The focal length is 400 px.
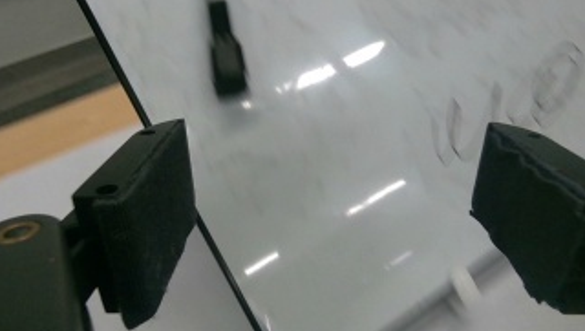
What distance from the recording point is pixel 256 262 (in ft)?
0.63

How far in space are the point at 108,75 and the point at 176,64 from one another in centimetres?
146.8

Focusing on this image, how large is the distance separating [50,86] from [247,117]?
1.55 meters

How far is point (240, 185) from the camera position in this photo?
0.19 meters

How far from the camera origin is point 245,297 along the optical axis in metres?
0.19

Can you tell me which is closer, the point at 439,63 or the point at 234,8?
the point at 234,8

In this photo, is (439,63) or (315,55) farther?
(439,63)

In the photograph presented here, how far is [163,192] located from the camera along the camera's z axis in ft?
0.29

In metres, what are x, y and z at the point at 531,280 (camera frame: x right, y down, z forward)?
(0.053, 0.025, 0.084)

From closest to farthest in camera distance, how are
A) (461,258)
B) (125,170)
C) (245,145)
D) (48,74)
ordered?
(125,170), (245,145), (461,258), (48,74)

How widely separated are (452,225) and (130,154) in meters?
0.19

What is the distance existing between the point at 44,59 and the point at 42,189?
1.48m

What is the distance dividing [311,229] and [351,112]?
0.07m

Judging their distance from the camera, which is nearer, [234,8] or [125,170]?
[125,170]

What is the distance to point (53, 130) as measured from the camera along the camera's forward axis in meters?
0.41

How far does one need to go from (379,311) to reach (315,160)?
0.09 metres

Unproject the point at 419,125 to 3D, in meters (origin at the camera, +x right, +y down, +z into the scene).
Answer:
(0.072, -0.023, 0.223)

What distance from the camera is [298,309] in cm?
19.7

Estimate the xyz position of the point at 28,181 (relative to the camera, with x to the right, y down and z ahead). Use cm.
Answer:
(-21.8, 1.4, 33.7)

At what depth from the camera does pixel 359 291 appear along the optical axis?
0.21 metres

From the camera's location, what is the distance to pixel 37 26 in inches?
56.83

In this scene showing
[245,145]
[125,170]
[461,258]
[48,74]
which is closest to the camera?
[125,170]

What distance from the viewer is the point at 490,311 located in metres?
0.24
